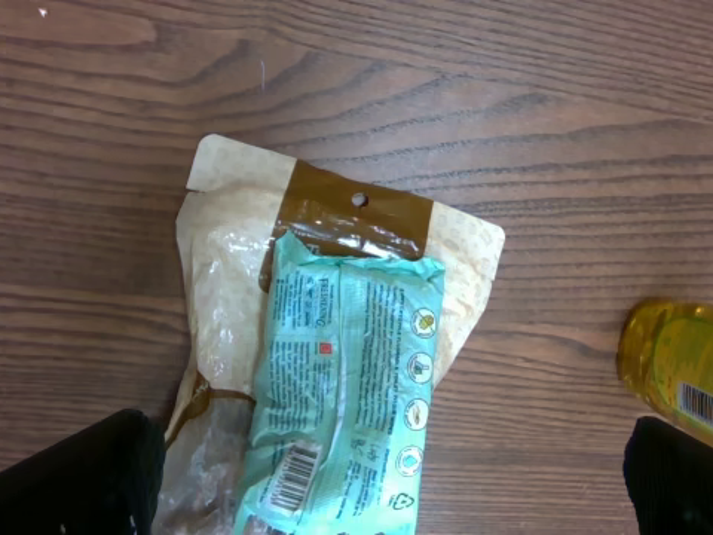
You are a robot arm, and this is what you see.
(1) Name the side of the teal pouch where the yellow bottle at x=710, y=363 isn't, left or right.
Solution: Left
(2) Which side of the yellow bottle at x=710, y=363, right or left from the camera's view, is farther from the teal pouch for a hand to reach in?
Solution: Right
